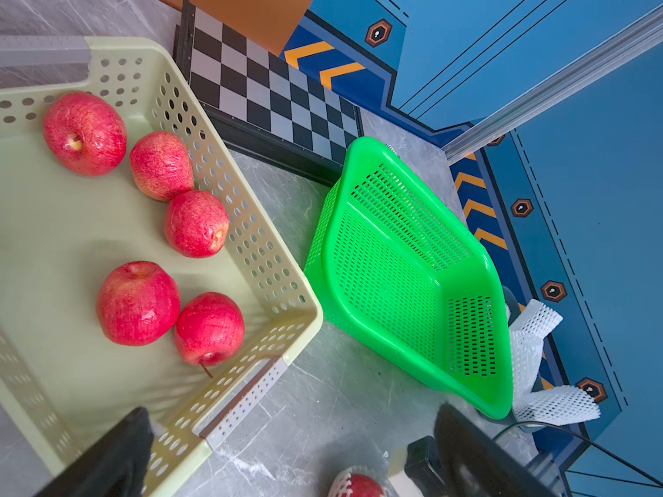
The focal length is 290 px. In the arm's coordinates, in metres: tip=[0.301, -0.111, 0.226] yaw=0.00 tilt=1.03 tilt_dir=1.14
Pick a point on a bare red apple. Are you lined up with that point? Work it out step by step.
Bare red apple: at (85, 133)
Going straight down, the gripper lands at: (156, 405)
Offset right in the picture ≈ -0.099 m
Offset up in the picture ≈ 0.191 m
Picture right, in the arm's axes = (cos(yaw), sin(yaw)) = (cos(0.00), sin(0.00)) = (1.000, 0.000)
Picture up, in the arm's axes = (-sin(yaw), cos(yaw)) = (0.000, 1.000)
Move = offset right × picture right + offset up × picture up = -0.099 × (1.000, 0.000) + 0.191 × (0.000, 1.000) = (-0.099, 0.191) m
Goal = tip + move = (0.301, -0.111) + (-0.099, 0.191) = (0.202, 0.080) m
Length of the move = √((-0.099)² + 0.191²) = 0.215 m
Lined up (within 0.02 m)? 0.215 ≥ 0.02, so no
